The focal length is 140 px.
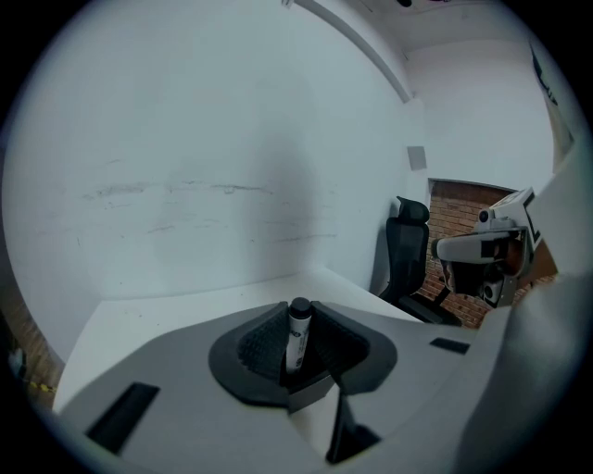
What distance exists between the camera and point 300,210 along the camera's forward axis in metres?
0.459

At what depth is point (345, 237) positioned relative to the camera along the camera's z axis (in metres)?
0.624

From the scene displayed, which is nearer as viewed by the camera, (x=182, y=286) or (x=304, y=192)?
(x=182, y=286)

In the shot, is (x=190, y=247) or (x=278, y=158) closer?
(x=190, y=247)

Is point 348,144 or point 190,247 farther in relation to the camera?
point 348,144

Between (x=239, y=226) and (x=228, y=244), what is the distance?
59 mm

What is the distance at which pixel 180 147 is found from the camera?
0.237 metres

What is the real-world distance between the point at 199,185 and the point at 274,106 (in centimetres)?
31.4

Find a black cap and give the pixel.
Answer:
(300,305)

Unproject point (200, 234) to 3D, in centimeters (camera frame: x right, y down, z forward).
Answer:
(-24.2, -0.1, 31.1)

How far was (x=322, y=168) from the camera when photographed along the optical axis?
0.472m

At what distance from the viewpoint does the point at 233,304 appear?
12.46 inches

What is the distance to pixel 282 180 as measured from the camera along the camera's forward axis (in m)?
0.399

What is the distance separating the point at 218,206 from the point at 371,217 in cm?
72.9

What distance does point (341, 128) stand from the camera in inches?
18.83

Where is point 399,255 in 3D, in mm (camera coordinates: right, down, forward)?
(674, 133, 793)

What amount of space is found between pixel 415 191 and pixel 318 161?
1.207 metres

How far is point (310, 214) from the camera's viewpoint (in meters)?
0.485
